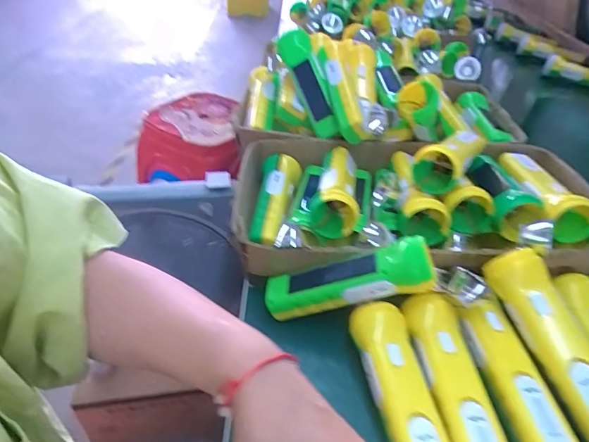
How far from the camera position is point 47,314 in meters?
0.263

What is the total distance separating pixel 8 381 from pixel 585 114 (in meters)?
1.302

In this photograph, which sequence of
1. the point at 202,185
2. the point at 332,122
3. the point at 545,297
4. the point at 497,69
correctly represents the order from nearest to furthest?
the point at 545,297 → the point at 332,122 → the point at 202,185 → the point at 497,69

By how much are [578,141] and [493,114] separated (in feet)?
2.047

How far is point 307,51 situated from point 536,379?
1.588 ft

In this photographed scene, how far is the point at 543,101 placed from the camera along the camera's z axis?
1.149 meters

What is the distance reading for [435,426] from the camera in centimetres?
32.4

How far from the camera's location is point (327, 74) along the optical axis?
1.955ft

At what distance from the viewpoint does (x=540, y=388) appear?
0.350 meters

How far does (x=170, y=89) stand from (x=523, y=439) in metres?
2.631

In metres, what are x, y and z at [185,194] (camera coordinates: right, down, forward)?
(-0.184, -0.045, 0.717)

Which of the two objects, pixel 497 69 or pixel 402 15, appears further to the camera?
pixel 497 69

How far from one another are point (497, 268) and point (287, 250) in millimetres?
196

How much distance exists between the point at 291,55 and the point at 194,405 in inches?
28.43

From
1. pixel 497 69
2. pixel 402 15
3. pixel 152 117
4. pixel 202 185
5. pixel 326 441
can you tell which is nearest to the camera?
pixel 326 441

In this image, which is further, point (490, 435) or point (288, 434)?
point (490, 435)

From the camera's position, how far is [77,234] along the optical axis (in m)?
0.292

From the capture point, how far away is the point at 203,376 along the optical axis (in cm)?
25.1

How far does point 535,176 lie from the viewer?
520 mm

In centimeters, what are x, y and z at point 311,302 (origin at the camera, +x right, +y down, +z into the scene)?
(1.6, 8.0, 41.2)

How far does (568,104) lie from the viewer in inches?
43.56

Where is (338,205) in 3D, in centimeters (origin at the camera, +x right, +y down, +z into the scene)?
(4.9, -1.8, 47.6)

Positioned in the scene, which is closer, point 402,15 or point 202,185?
point 202,185
